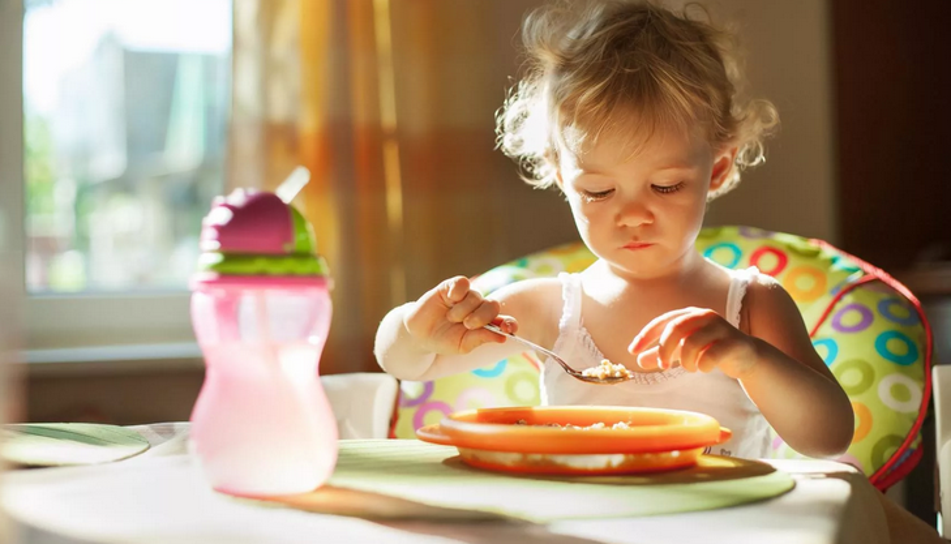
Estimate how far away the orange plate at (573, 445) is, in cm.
69.5
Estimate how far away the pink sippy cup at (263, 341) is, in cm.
59.6
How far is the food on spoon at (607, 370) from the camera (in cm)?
98.3
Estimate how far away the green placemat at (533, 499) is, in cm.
63.8
